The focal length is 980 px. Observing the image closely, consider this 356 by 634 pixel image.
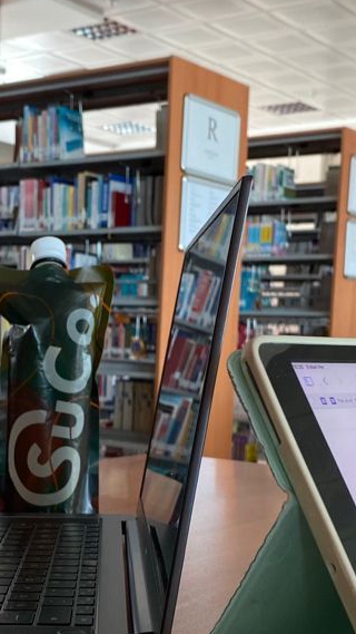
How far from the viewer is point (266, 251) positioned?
6302 millimetres

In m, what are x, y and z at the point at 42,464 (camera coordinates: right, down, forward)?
(-0.13, 0.14, 0.94)

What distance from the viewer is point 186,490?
0.54 m

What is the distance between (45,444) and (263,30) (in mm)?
7263

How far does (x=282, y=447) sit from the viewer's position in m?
0.42

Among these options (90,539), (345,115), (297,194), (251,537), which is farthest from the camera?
(345,115)

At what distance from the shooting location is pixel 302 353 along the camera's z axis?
1.48 feet

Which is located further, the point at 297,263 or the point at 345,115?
the point at 345,115

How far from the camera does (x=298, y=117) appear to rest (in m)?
10.9

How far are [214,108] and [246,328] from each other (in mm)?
2065

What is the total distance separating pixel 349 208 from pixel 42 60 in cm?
375

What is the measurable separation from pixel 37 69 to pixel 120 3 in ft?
6.24

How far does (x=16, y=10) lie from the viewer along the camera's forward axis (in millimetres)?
7489

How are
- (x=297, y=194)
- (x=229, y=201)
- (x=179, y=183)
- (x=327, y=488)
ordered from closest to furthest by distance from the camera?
(x=327, y=488)
(x=229, y=201)
(x=179, y=183)
(x=297, y=194)

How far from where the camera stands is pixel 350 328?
6407 mm

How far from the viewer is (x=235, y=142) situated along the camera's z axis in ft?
15.7

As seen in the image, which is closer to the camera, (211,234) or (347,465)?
(347,465)

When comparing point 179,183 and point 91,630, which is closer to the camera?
point 91,630

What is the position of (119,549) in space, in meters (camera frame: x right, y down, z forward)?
(-0.05, 0.20, 0.83)

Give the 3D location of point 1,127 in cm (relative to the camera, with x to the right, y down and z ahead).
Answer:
(-212, -226, 1191)

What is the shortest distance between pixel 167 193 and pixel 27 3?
3.57 metres

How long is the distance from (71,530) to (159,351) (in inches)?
149

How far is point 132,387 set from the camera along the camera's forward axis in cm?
489
